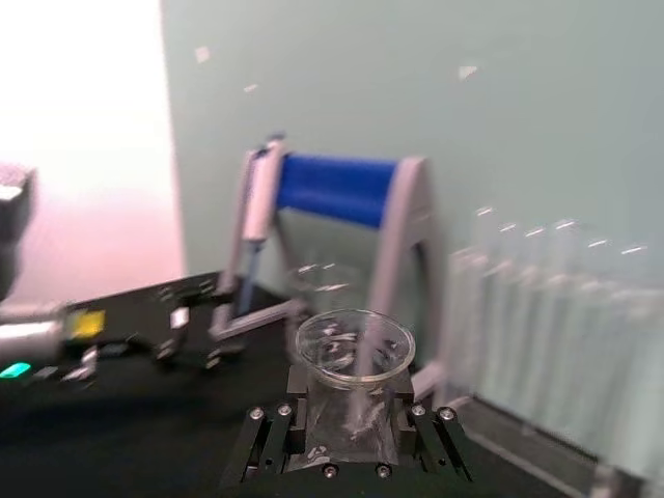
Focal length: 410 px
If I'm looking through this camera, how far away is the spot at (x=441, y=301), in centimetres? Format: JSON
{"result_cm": 45.6}
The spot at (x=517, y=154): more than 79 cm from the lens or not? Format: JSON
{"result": false}
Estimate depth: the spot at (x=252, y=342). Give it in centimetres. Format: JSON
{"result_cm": 58.7}
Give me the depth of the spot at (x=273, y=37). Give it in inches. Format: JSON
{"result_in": 25.0}
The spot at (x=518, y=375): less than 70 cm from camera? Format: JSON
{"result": true}
